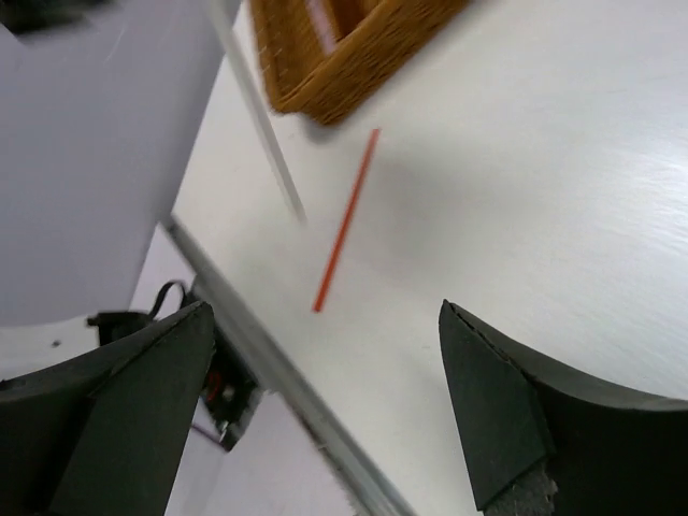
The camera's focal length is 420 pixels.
[request] Distance the end effector must still advance to come level with the red chopstick?
[reply] 0.181 meters
[request] Along the gripper's forward direction, how far do the fingertips have left to the wicker tray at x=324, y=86?
[reply] 0.285 meters
[request] Must the jaws be moved left so they line up with the wicker tray?
[reply] yep
